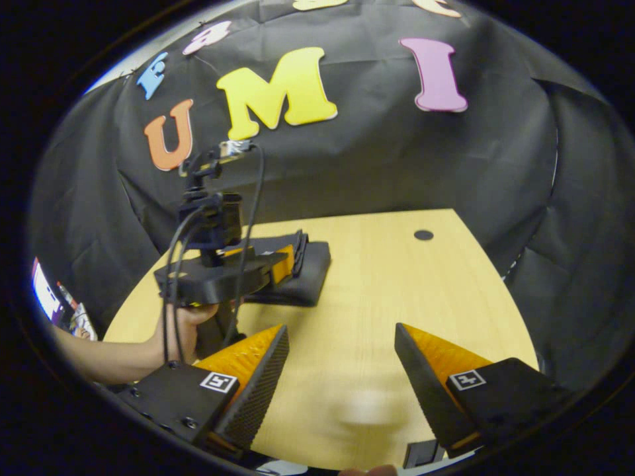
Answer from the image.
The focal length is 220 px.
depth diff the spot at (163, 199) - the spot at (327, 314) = 0.363 m
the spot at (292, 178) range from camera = 0.605 m
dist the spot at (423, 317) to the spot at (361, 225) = 0.357 m
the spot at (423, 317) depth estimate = 0.304 m
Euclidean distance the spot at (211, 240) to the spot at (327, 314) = 0.253 m
